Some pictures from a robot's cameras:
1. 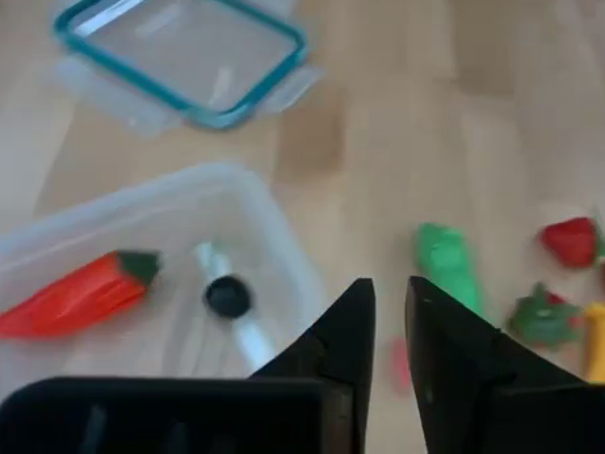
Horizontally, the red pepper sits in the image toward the left.
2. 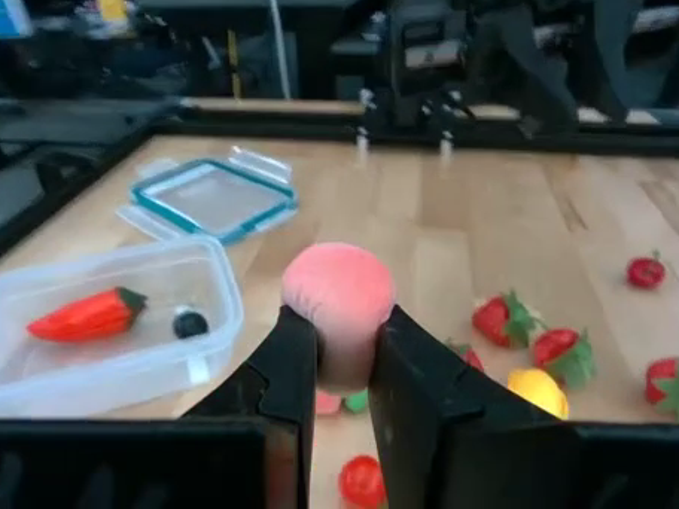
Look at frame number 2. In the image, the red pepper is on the left.
